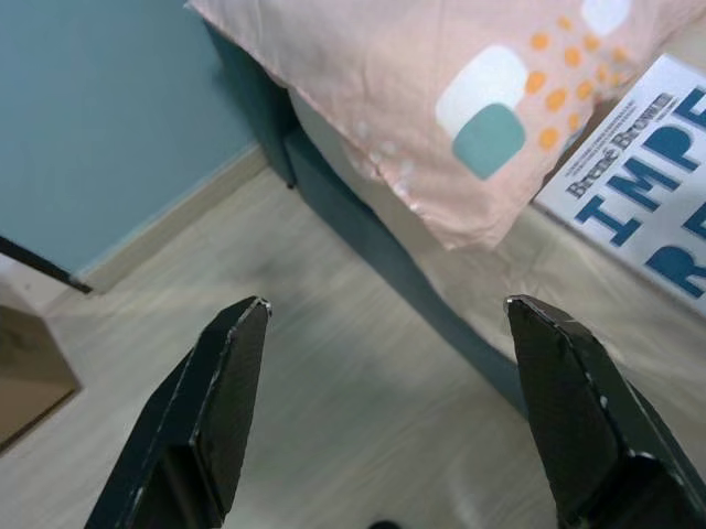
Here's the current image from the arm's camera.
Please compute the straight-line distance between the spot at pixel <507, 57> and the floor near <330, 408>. about 61.8 centimetres
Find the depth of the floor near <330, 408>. about 77.0 centimetres
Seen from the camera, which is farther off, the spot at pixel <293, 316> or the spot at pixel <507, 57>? the spot at pixel <293, 316>
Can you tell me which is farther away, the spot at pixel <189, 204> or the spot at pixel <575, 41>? the spot at pixel <189, 204>
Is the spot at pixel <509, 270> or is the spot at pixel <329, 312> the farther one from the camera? the spot at pixel <329, 312>
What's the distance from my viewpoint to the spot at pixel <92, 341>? about 81.9 centimetres
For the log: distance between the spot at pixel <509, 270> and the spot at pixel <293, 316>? about 48.1 centimetres
